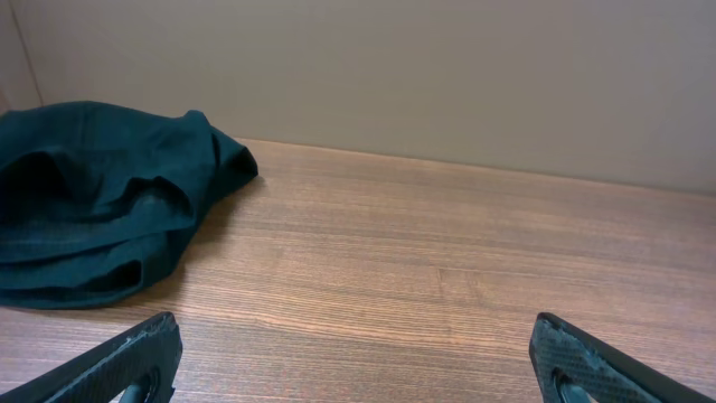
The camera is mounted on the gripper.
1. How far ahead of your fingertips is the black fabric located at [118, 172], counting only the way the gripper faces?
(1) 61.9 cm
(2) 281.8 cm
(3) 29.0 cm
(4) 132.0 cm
(3)
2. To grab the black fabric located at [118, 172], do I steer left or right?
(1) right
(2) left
(2)
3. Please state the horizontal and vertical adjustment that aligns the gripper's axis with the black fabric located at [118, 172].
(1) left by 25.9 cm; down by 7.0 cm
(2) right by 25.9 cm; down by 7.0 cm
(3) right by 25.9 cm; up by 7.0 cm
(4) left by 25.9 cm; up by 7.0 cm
(1)
